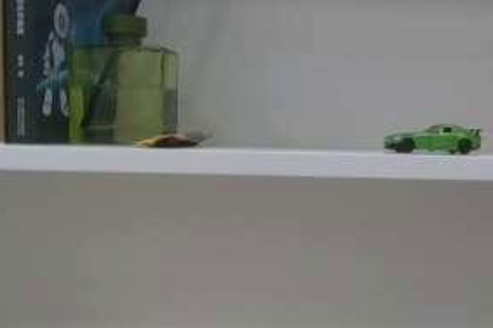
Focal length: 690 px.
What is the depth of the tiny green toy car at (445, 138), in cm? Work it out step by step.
True span ≈ 7.9 cm
Edges: (385, 138), (479, 138)
Span in pixels = 479 − 385 = 94 px
Depth = focal length × true span ÷ span in pixels = 690 × 7.9 ÷ 94 = 58.0 cm
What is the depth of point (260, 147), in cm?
75.2
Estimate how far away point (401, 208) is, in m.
0.763
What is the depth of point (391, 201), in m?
0.762
